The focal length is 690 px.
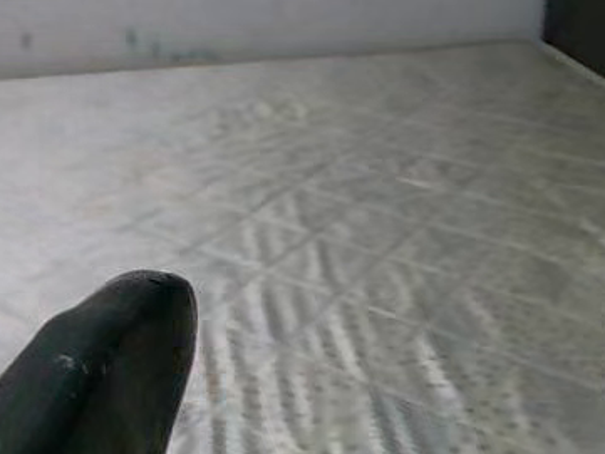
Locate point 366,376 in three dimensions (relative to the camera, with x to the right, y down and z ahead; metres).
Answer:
(0.059, 0.137, 0.617)

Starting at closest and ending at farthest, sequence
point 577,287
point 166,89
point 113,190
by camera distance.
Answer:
point 577,287 < point 113,190 < point 166,89

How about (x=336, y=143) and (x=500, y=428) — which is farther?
(x=336, y=143)

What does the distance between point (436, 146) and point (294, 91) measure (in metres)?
0.323

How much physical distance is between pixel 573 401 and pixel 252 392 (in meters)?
0.285

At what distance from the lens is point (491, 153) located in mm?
1006

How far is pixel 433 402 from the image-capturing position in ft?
1.914

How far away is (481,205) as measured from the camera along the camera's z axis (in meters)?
0.877

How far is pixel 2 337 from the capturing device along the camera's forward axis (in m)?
0.692

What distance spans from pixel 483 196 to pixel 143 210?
44.4 cm

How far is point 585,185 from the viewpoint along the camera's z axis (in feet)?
3.004

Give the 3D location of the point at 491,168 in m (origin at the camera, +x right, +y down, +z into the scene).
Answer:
(0.272, -0.084, 0.964)

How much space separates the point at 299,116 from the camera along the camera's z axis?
3.752ft

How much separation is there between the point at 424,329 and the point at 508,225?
237mm

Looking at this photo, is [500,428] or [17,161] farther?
[17,161]

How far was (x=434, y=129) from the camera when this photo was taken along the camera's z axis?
108.3cm

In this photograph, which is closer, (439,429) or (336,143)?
(439,429)

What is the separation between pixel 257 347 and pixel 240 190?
32.2 centimetres

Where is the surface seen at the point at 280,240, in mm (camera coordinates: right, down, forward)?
(-25, 17, 820)

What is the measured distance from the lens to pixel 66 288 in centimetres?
75.5

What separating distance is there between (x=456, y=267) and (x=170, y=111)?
2.028 ft

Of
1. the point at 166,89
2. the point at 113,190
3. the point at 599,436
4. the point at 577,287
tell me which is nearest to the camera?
the point at 599,436

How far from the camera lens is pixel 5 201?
0.927 metres
